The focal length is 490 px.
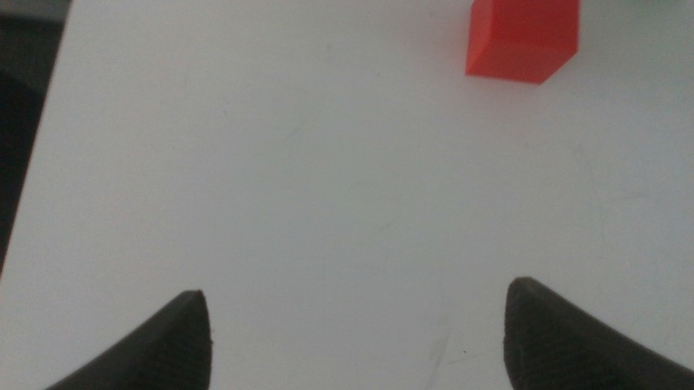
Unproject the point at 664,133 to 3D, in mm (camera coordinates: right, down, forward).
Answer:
(201, -41, 318)

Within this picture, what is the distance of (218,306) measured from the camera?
0.295m

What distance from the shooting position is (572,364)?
0.294 feet

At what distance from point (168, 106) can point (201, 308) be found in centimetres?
23.8

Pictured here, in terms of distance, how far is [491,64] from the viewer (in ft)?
0.984

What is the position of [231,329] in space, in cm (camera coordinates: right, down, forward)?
(-7.2, 7.9, 29.3)

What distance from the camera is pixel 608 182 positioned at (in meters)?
0.313

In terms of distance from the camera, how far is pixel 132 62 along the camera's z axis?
1.032 feet

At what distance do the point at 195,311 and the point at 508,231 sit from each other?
0.242 m

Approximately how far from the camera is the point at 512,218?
1.010 ft

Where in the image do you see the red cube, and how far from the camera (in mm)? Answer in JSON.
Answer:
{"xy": [524, 39], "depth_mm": 266}

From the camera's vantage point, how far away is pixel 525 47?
0.269 m

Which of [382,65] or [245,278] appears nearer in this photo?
[245,278]

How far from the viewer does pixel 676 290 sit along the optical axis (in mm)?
303

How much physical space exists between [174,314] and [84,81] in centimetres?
27.1

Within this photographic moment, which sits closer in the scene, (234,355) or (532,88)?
(234,355)

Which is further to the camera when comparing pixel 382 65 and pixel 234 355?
pixel 382 65

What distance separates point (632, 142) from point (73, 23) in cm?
36.9
